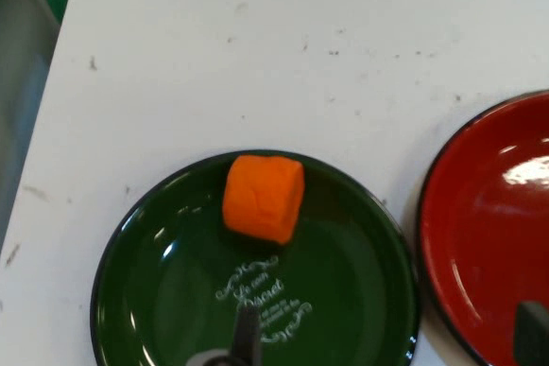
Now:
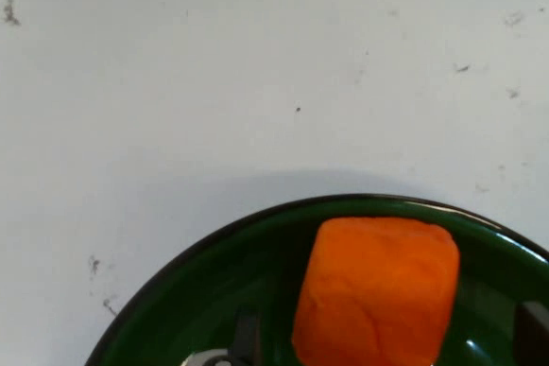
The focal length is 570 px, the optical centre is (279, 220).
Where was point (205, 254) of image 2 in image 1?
[183, 175]
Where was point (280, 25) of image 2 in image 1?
[237, 74]
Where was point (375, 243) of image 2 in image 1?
[260, 162]
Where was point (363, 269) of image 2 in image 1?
[252, 171]
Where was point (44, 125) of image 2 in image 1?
[106, 121]
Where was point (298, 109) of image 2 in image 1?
[242, 116]
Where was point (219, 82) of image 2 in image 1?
[201, 102]
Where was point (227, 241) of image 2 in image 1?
[194, 170]
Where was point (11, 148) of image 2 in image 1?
[88, 132]
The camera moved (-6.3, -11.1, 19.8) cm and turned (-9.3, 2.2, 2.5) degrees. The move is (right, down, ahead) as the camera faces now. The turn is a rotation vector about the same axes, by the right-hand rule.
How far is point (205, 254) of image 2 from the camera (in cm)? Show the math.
In image 1: (183, 175)
Lens distortion: small
With the camera's turn undone = (183, 175) rotated by (9.3, -2.2, -2.5) degrees = (153, 84)
Parallax in y = 84 - 254 = -170 px
Pixels from centre = 84 - 220 = -136 px
Depth = (focal length * move down - pixels from centre * move ahead) / parallax = (570 * (-11.1) - (-136) * 19.8) / (-170) = (-6327 - (-2692.8)) / (-170) = -3634.2 / (-170) = 21.4 cm
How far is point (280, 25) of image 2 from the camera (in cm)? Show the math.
In image 1: (237, 74)
Lens distortion: small
With the camera's turn undone = (237, 74) rotated by (9.3, -2.2, -2.5) degrees = (203, -28)
Parallax in x = 203 - 280 = -77 px
Pixels from centre = 203 - 279 = -76 px
Depth = (focal length * move right - pixels from centre * move ahead) / parallax = (570 * (-6.3) - (-76) * 19.8) / (-77) = (-3591 - (-1504.8)) / (-77) = -2086.2 / (-77) = 27.1 cm
